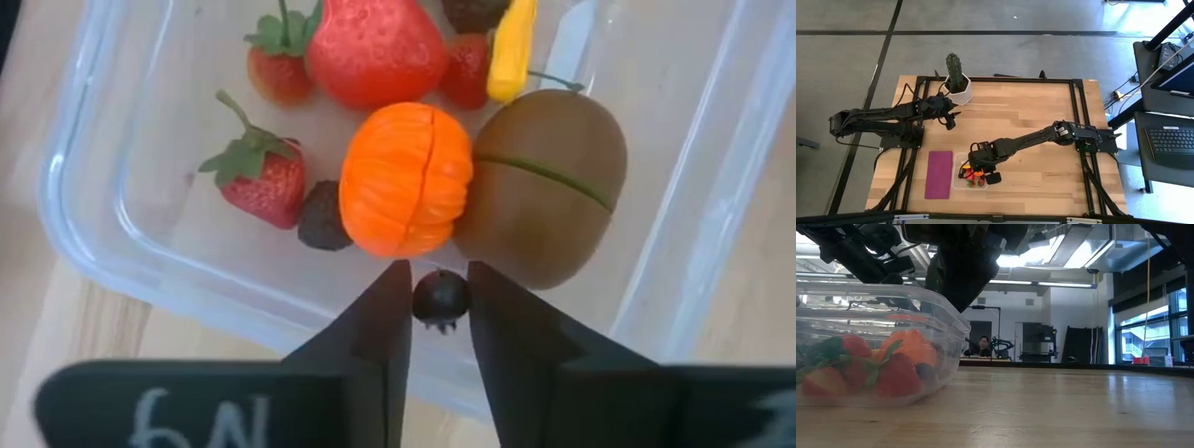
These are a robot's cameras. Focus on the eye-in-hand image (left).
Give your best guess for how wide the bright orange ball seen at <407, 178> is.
4.1 centimetres
